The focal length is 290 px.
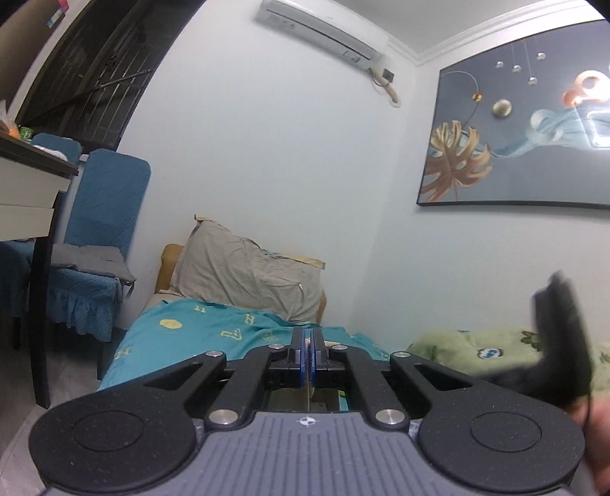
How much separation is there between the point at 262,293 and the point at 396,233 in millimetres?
813

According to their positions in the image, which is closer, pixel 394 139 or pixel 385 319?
pixel 385 319

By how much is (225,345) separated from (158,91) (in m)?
1.309

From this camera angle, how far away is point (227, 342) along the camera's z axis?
2.540 feet

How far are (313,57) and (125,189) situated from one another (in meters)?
1.312

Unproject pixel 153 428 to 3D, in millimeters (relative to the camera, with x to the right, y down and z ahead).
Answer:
(-35, 36, 49)

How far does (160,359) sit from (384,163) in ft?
5.266

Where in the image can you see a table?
(27, 183)

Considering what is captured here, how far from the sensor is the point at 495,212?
0.969 m

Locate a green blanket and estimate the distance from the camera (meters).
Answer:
[477,351], 0.549 meters

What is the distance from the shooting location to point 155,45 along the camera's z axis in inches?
43.54

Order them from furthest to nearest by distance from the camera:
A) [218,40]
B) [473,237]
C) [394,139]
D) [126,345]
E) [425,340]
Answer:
[394,139] > [218,40] > [473,237] > [425,340] > [126,345]

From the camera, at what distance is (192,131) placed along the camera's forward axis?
4.026 feet

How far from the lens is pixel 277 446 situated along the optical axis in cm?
5.0

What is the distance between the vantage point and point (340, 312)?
1.642 meters

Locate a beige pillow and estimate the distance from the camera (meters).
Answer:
(244, 271), 1.189 meters

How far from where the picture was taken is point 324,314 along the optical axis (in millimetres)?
1595

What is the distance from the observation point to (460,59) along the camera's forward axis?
1.282 m

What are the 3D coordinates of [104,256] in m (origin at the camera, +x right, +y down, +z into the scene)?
(-0.882, -0.041, 1.005)

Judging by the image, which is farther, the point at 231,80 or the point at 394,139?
the point at 394,139

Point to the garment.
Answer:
[307, 393]
